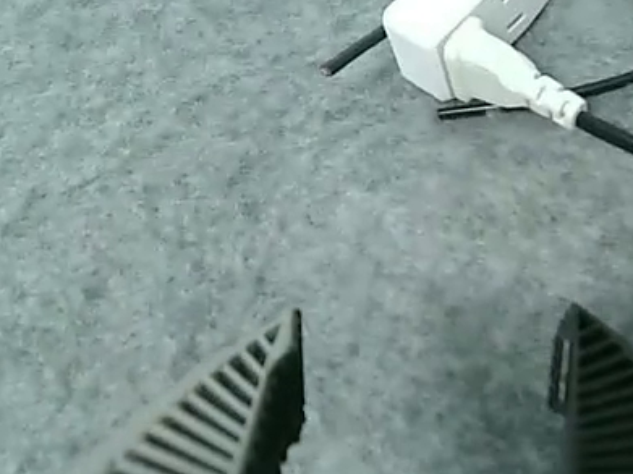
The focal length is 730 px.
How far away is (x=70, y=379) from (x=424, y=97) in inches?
4.56

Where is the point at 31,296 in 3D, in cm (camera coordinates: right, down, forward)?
(-7.7, 1.6, 20.6)

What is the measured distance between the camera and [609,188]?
16.4 cm

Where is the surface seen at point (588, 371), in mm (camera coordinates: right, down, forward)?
(40, 20, 105)

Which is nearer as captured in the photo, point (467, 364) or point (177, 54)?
point (467, 364)

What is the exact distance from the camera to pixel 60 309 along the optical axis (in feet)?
0.661

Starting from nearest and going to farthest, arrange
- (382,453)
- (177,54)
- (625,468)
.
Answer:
1. (625,468)
2. (382,453)
3. (177,54)

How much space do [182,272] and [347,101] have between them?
0.063 meters

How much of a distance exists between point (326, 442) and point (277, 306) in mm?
35

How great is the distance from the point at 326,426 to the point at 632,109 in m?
0.104

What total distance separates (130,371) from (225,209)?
0.154 ft

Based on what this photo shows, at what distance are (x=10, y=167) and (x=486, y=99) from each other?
143 mm

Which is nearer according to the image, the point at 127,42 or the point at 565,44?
the point at 565,44

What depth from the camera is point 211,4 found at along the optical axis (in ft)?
0.746

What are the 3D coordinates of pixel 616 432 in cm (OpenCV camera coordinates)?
(3.8, 2.5, 9.1)

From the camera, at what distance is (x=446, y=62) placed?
171 millimetres

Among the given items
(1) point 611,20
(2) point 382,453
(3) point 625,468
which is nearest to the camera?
(3) point 625,468

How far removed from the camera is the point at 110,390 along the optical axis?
0.615 ft

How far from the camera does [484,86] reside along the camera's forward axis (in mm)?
170

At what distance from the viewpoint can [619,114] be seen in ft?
0.558

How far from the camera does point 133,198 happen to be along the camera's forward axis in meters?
0.208

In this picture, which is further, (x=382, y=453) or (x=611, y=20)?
(x=611, y=20)

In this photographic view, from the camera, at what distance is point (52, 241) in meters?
0.211
